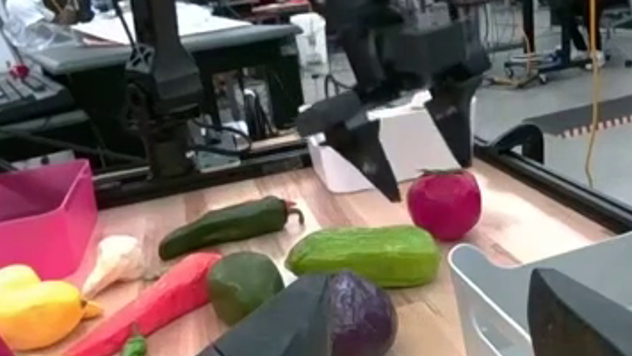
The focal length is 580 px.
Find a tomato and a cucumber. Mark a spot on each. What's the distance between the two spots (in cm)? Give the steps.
Tomato: at (444, 203), depth: about 50.2 cm
Cucumber: at (360, 253), depth: about 44.3 cm
Gap across the image: about 8.0 cm
Depth gap = 50.2 - 44.3 = 5.9 cm
Straight-line distance = sqrt(gap across the image^2 + depth gap^2) = sqrt(8.0^2 + 5.9^2) = 9.9 cm
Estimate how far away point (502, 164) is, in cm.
67.3
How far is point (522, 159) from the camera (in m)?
0.669
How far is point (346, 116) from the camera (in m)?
0.444
